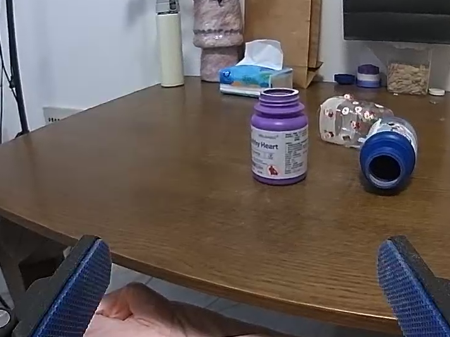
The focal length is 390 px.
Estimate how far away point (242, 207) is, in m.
0.389
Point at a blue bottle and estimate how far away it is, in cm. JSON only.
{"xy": [389, 154], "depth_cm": 38.6}
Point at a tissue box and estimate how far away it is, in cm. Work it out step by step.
Location: (241, 80)
Edges: (219, 78), (293, 83)
Span in pixels = √((293 − 219)² + (83 − 78)²) = 74 px
Real span ≈ 16.6 cm
Distance from the camera = focal length × real span ÷ span in pixels = 390 × 16.6 ÷ 74 = 87.5 cm
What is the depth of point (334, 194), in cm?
40.8
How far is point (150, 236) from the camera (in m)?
0.340
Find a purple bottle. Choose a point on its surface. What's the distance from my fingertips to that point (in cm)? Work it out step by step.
Where the fingertips would meet: at (248, 237), depth ≈ 12.9 cm
Purple bottle: at (280, 125), depth ≈ 41.2 cm
Ahead = object depth − fingertip depth = 41.2 − 12.9 = 28.3 cm
Right of the fingertips ≈ 3.6 cm
Down from the fingertips ≈ -4.1 cm
Distance = √(ahead² + right² + down²) = √(28.3² + 3.6² + (-4.1)²) = 28.8 cm
